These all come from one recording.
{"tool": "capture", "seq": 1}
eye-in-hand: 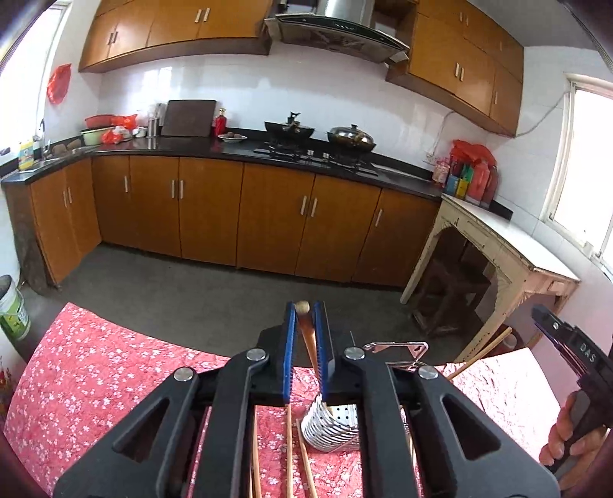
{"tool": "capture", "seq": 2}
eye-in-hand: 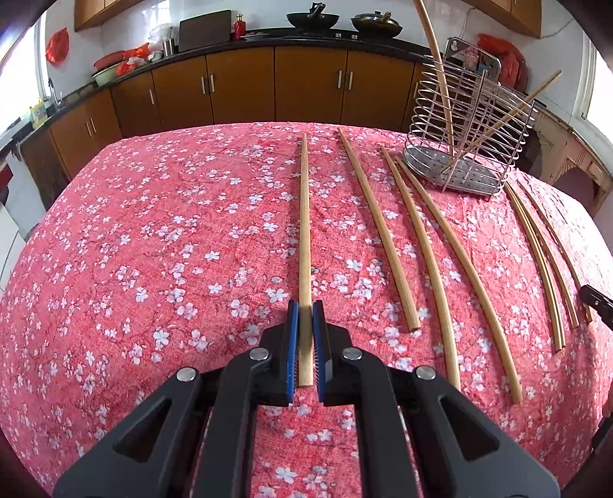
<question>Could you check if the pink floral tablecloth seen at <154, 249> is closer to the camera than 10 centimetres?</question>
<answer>No.</answer>
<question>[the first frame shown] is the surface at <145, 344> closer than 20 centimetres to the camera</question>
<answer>No.</answer>
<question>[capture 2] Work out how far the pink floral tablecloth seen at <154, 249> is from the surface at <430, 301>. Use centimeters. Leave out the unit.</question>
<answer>20</answer>
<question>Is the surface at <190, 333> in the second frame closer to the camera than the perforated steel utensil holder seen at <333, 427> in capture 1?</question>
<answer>Yes.</answer>
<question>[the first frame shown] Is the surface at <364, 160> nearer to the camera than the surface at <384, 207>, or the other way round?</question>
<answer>surface at <384, 207></answer>
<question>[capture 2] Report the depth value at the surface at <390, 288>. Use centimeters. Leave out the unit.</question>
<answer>14</answer>
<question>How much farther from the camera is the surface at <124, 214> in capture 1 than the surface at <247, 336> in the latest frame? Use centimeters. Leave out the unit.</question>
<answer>112</answer>
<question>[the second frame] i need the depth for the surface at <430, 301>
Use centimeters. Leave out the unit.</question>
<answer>14</answer>
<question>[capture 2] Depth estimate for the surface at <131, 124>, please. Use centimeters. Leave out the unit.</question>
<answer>114</answer>
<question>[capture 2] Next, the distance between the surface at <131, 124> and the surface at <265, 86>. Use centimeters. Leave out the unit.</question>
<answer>99</answer>
